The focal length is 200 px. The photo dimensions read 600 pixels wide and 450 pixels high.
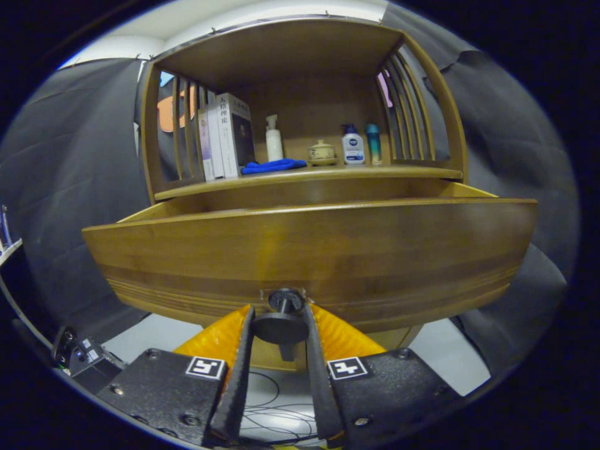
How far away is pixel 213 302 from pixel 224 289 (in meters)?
0.023

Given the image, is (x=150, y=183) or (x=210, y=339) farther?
(x=150, y=183)

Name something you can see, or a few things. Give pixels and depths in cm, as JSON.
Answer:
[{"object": "blue cloth", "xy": [272, 165], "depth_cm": 46.9}, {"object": "round black knob", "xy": [284, 319], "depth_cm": 10.7}, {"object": "white-and-blue bottle", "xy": [353, 145], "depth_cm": 52.0}, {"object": "wooden drawer", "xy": [310, 253], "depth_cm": 13.7}, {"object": "small lidded pot", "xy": [322, 152], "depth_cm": 50.3}, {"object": "white pump bottle", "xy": [274, 139], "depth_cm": 52.5}]

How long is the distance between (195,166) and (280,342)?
493 millimetres

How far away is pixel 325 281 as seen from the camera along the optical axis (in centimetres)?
14.4

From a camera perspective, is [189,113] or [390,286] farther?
[189,113]

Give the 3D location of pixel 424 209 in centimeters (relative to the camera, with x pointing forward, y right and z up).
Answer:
(12.2, 8.9, 1.3)

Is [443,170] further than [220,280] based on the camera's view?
Yes

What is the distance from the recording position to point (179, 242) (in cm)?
14.0

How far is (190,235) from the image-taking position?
0.137 metres

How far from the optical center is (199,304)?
0.157 m

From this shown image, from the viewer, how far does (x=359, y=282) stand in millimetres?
144

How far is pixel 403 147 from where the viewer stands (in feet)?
1.436

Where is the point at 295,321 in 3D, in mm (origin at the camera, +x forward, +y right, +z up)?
(107, -1, -66)

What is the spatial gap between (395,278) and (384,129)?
56.8 centimetres

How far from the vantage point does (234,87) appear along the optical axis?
19.27 inches

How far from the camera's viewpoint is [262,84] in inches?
19.38

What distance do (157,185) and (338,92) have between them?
58.5cm
